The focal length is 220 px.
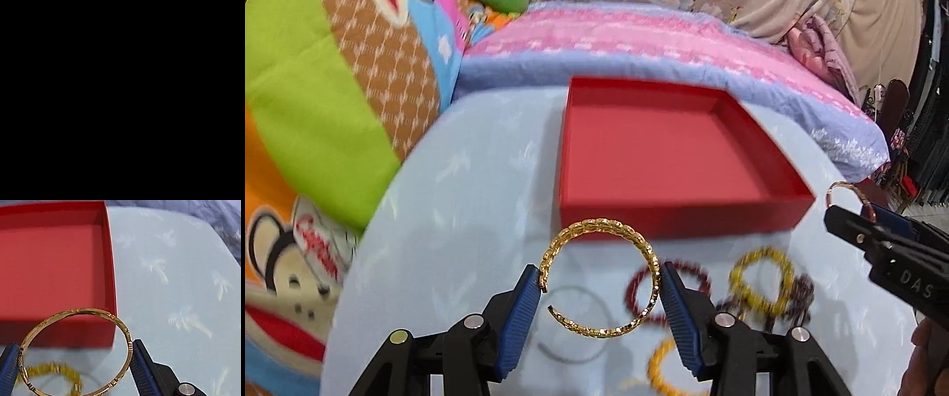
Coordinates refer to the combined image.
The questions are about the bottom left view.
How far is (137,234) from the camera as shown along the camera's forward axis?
36.5 centimetres

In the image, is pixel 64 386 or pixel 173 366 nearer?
pixel 64 386

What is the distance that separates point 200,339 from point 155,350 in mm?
55

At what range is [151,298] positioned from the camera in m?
0.27

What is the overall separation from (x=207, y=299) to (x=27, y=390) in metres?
0.23

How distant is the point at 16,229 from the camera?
0.35 m

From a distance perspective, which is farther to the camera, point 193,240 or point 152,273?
point 193,240

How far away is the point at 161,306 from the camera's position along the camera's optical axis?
0.863ft

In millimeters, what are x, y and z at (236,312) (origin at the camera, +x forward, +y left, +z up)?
(267, -154, -19)

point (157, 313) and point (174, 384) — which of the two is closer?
point (174, 384)

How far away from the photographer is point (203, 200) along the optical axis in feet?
1.51

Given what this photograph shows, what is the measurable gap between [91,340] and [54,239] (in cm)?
20.4

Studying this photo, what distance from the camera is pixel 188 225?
40.5cm

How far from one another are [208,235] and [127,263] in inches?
7.46

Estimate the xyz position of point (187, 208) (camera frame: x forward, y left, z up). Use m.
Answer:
(0.463, -0.157, 0.196)

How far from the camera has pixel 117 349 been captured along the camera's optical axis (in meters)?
0.22

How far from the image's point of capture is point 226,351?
0.748 ft
